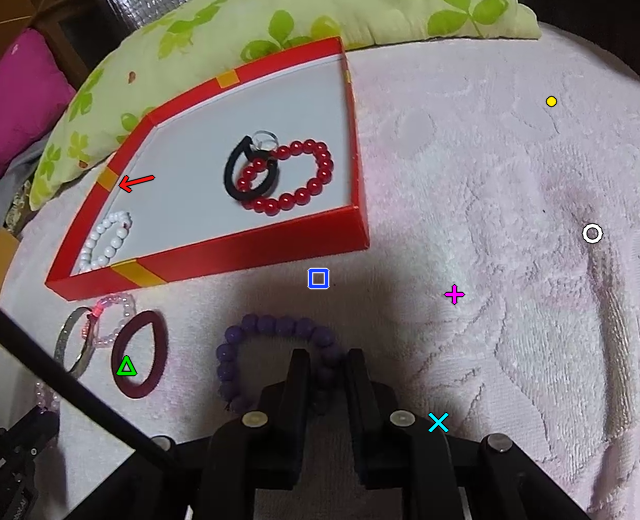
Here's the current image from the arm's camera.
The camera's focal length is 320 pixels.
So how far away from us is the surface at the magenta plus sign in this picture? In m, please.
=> roughly 0.130 meters
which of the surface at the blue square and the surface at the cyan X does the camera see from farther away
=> the surface at the blue square
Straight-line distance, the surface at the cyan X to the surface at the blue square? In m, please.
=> roughly 0.086 meters
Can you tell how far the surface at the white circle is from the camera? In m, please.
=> roughly 0.122 meters
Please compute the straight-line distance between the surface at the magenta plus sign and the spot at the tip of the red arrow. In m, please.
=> roughly 0.339 meters
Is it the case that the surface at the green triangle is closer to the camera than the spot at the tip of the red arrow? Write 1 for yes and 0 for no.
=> 1
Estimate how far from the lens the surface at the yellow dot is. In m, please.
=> roughly 0.189 meters
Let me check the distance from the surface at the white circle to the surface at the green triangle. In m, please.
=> roughly 0.277 meters
